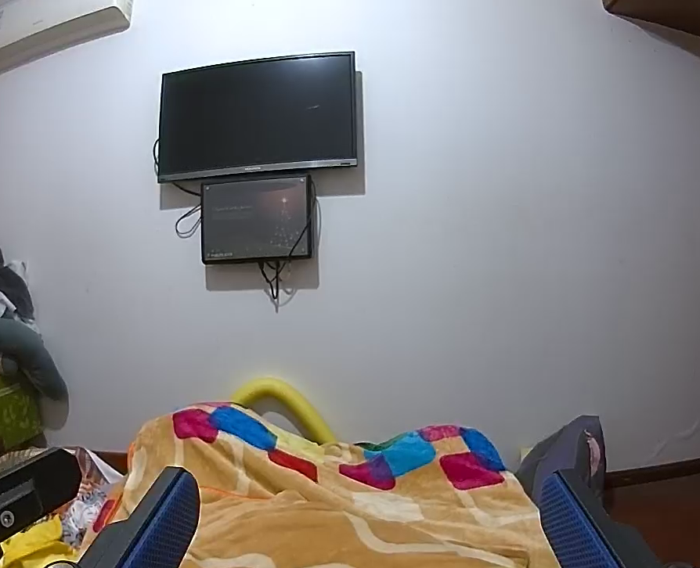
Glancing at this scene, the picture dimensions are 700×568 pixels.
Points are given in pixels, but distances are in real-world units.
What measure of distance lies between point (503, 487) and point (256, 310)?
114.0 cm

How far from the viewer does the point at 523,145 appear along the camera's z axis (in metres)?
1.680

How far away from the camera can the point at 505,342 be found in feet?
5.580

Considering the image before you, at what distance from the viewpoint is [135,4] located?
5.617ft

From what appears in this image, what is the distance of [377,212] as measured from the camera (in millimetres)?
1704

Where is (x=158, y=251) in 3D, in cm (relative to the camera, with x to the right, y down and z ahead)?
(-72.2, -13.7, 173.3)

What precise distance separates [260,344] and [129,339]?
0.536 metres

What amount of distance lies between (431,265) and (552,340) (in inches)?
21.27

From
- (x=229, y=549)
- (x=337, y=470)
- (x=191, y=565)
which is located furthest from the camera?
(x=337, y=470)

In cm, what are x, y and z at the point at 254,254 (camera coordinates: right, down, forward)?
(-32.6, -10.5, 164.6)

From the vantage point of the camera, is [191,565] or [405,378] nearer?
[191,565]

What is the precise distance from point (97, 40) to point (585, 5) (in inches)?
82.00

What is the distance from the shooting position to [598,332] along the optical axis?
1691 mm

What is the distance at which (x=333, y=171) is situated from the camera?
1705 mm

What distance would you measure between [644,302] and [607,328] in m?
0.202

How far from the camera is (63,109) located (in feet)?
5.689

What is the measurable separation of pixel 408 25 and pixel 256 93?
2.098ft

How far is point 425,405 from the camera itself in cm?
171.6

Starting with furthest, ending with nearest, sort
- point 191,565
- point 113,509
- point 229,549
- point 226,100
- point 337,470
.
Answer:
1. point 226,100
2. point 337,470
3. point 113,509
4. point 229,549
5. point 191,565

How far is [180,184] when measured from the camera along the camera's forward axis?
1.723 metres

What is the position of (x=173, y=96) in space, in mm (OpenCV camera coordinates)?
(-656, -719, 1639)

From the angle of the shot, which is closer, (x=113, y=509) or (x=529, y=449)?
(x=113, y=509)
